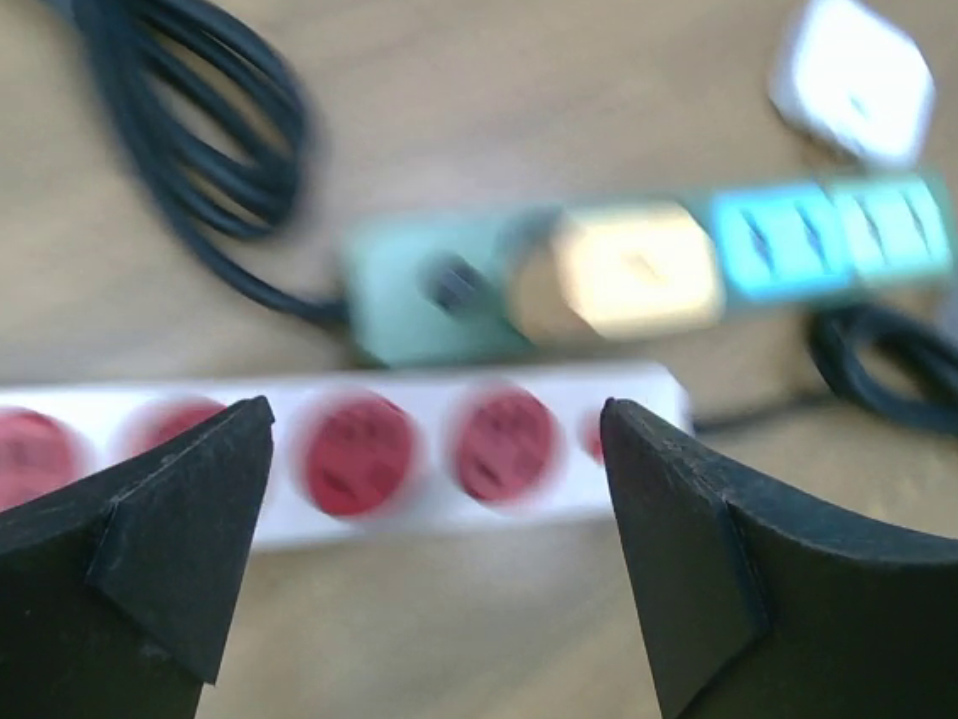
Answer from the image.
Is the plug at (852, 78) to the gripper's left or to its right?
The answer is right.
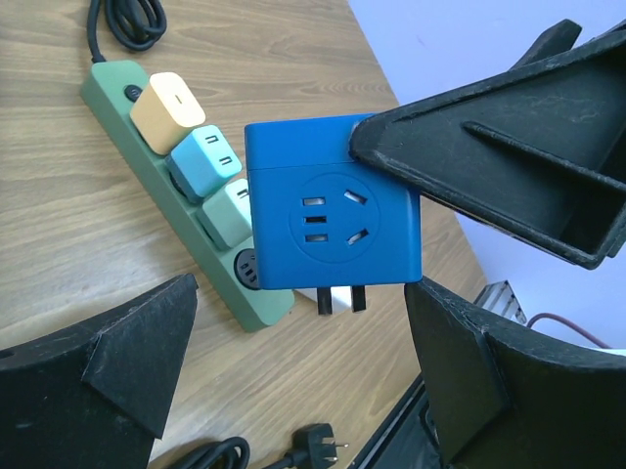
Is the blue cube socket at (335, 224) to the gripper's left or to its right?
The answer is right.
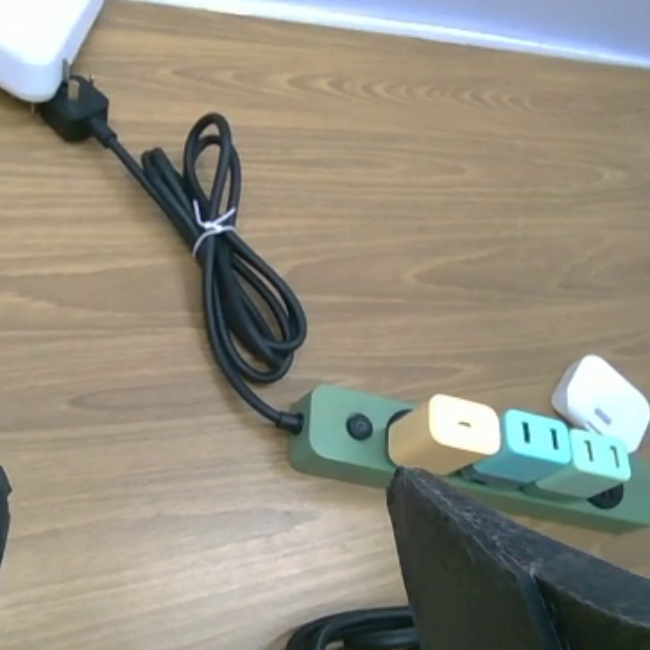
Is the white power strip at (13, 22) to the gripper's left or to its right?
The answer is left.
